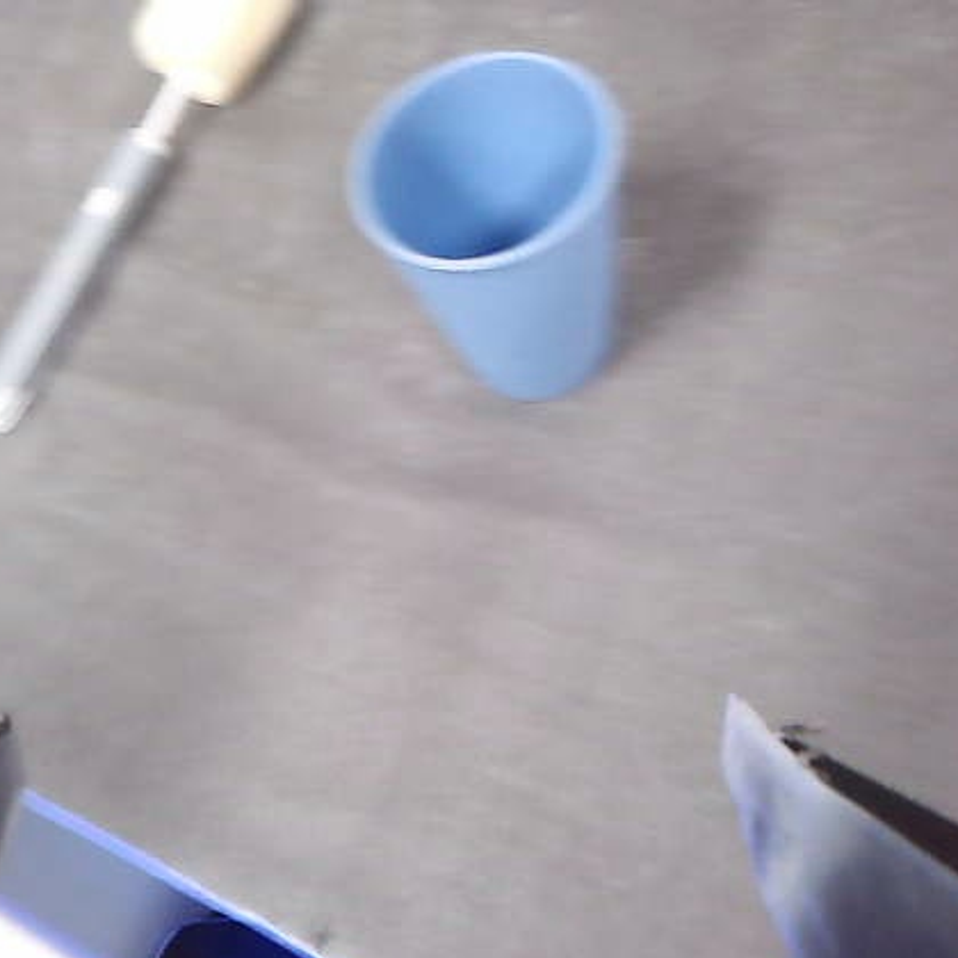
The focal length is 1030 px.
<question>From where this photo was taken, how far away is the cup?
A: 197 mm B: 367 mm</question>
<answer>B</answer>
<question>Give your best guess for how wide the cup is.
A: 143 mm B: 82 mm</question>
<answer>B</answer>
